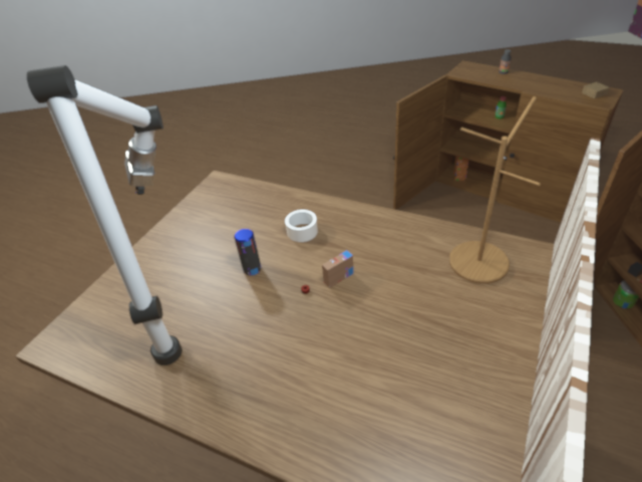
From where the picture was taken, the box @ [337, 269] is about 4 feet away.
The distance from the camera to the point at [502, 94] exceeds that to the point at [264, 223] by 4 feet.
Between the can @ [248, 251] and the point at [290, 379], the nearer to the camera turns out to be the point at [290, 379].
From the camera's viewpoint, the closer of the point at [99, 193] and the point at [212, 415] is the point at [99, 193].
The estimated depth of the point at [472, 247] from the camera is 4 feet.
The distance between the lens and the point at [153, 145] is 4 feet.
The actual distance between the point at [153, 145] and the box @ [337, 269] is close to 2 feet.
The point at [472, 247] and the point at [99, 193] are 3 feet apart.
